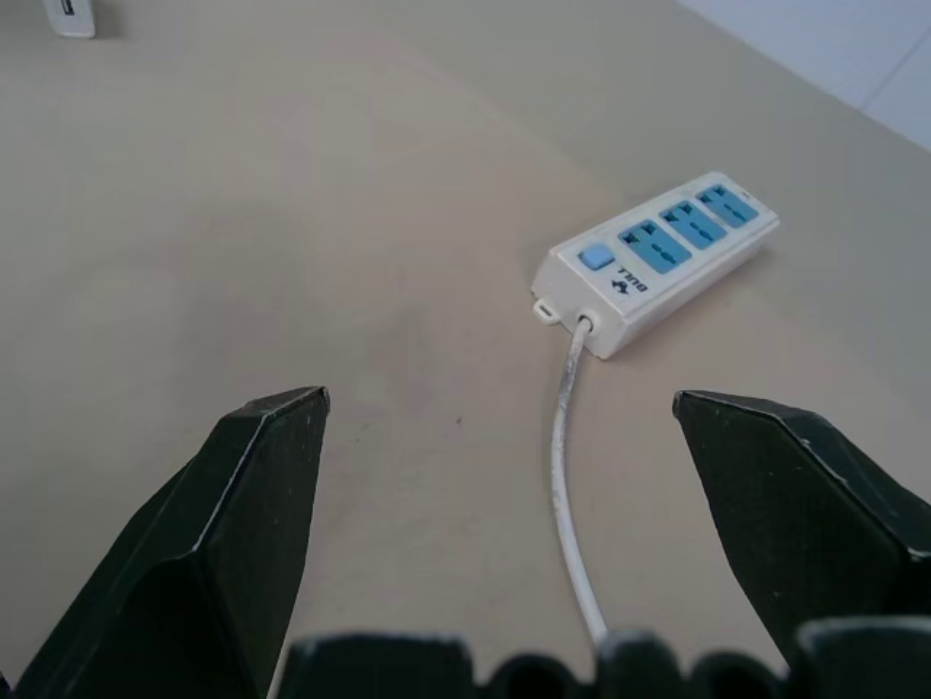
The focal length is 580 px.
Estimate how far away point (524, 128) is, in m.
0.405
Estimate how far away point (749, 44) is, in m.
0.572
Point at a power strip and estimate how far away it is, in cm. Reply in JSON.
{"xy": [621, 275], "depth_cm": 27.8}
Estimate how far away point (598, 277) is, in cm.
27.4
